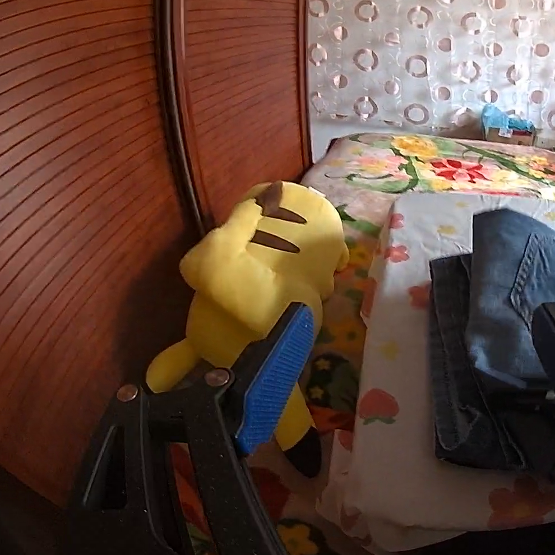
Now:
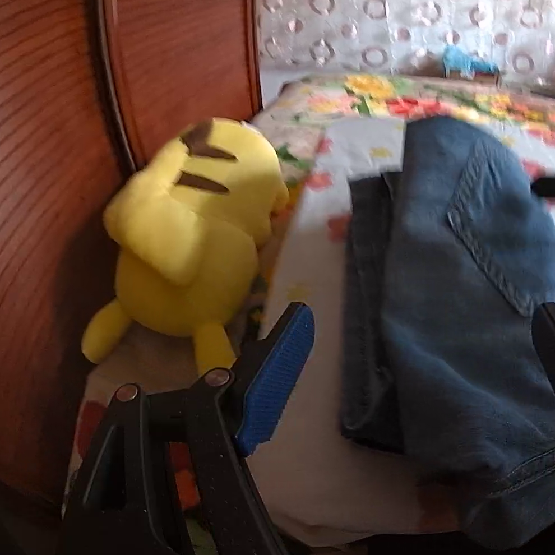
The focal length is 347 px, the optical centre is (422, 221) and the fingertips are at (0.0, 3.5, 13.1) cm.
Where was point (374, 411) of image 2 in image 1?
[465, 437]
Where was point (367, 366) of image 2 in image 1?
[453, 405]
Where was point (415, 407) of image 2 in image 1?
[495, 434]
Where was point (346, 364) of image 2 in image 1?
[436, 404]
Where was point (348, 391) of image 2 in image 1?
[440, 424]
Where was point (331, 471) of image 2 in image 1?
[429, 484]
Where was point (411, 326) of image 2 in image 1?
[486, 378]
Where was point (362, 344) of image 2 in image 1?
[448, 389]
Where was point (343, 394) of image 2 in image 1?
[436, 426]
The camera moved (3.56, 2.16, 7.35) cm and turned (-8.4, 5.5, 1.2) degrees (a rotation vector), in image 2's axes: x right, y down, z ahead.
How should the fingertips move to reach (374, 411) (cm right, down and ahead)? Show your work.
Same point in image 1: (465, 437)
Lens distortion: too large to triangulate
Estimated depth ≈ 16.3 cm
Right of the camera ≈ -2.5 cm
Down from the camera ≈ 10.1 cm
Offset = (right, down, depth) − fingertips = (-2.5, 10.1, 16.3) − (0.0, 3.5, 13.1) = (-2.5, 6.6, 3.2) cm
Between the fingers? no
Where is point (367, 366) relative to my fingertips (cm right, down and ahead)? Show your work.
Same point in image 1: (453, 405)
Lens distortion: too large to triangulate
Estimated depth ≈ 19.4 cm
Right of the camera ≈ -3.3 cm
Down from the camera ≈ 8.7 cm
Offset = (right, down, depth) − fingertips = (-3.3, 8.7, 19.4) − (0.0, 3.5, 13.1) = (-3.3, 5.2, 6.3) cm
Between the fingers? no
